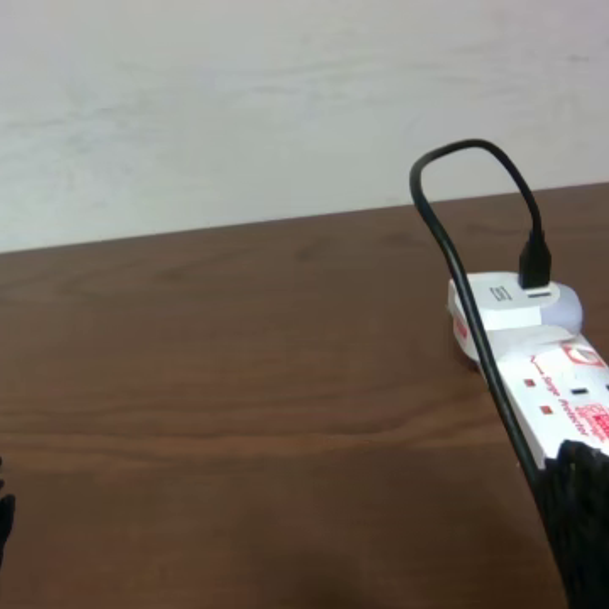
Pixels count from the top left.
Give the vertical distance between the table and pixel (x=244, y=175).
Its height is 53 mm.
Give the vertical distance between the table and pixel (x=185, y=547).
It's 0 mm up.
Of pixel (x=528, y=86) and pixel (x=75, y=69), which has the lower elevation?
It's pixel (x=528, y=86).
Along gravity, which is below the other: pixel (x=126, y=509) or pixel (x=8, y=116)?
Pixel (x=126, y=509) is lower.
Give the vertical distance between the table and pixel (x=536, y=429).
Its height is 22 mm.
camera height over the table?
The camera is at 245 mm.
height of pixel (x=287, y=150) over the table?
Its height is 75 mm.
